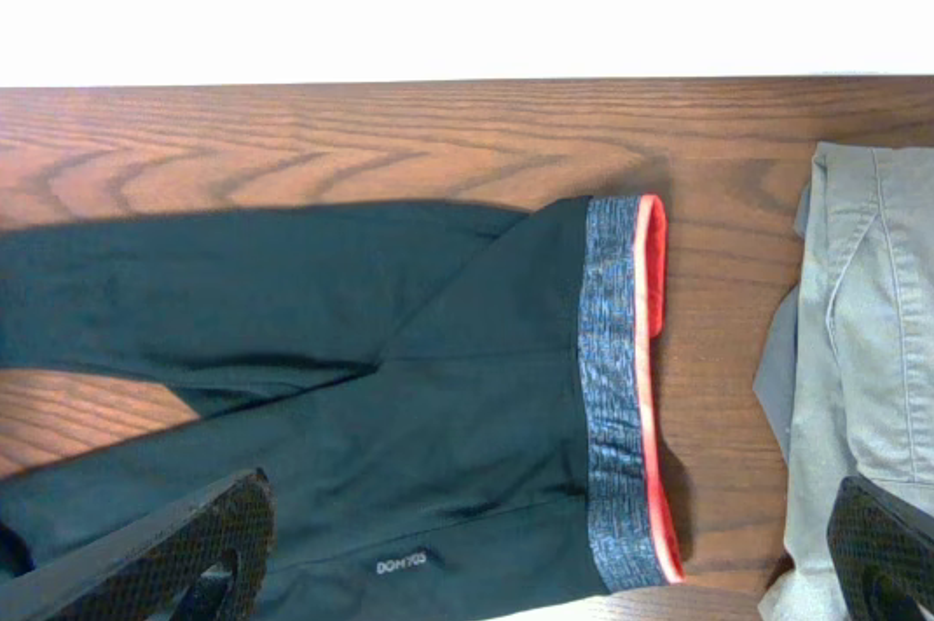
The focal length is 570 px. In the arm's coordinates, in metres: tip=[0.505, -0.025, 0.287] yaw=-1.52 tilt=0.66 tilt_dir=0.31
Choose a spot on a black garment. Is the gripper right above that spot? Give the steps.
Black garment: at (360, 330)
Where the gripper would land: (636, 456)
Gap right in the image ≈ -0.209 m
Gap up in the image ≈ 0.090 m
Image right, in the arm's axes = (cos(yaw), sin(yaw)) = (cos(-1.52), sin(-1.52)) = (0.051, -0.999)
Image up, in the arm's axes = (-sin(yaw), cos(yaw)) = (0.999, 0.051)
Move = gap right × image right + gap up × image up = -0.209 × (0.051, -0.999) + 0.090 × (0.999, 0.051) = (0.079, 0.213) m
Target = tip + move = (0.505, -0.025) + (0.079, 0.213) = (0.584, 0.188) m
Length of the move = √(0.079² + 0.213²) = 0.227 m
Lined up (within 0.02 m)? 0.227 ≥ 0.02, so no
